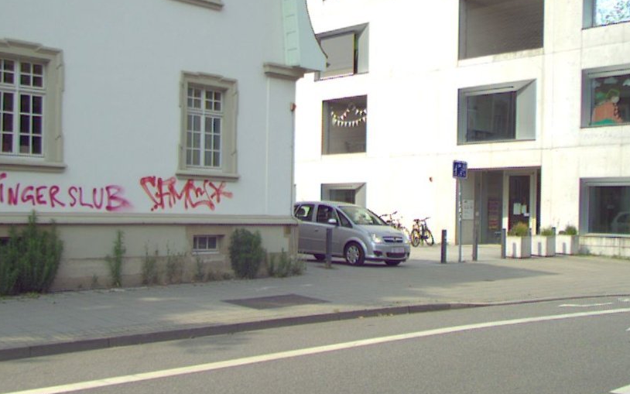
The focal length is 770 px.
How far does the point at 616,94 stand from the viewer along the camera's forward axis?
2719cm

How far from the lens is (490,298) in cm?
1444

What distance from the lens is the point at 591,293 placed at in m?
15.8

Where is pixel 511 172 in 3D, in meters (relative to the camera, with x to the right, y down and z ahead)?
(7.59, -0.93, 31.02)

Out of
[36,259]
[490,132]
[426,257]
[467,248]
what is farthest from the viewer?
[490,132]

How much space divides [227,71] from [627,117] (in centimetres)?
1685

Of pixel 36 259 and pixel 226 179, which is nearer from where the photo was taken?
pixel 36 259

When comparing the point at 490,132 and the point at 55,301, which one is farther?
the point at 490,132

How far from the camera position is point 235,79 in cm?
1538

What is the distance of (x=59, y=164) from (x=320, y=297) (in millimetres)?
4825

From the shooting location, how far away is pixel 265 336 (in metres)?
9.68

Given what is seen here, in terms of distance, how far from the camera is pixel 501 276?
722 inches

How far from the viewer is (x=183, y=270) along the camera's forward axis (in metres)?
14.2

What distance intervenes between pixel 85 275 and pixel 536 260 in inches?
565

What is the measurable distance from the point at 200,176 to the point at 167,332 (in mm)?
5563

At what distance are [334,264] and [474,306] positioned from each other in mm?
5852

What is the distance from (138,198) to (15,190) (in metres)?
2.37

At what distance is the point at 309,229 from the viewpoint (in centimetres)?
2048

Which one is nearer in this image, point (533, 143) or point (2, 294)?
point (2, 294)

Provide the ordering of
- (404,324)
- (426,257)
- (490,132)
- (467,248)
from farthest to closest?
1. (490,132)
2. (467,248)
3. (426,257)
4. (404,324)

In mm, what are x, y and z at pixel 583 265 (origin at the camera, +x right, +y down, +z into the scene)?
(7594, 1886, 22675)

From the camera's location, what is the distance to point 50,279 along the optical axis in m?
12.0

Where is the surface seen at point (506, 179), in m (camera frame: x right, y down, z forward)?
(7.45, -0.65, 31.16)
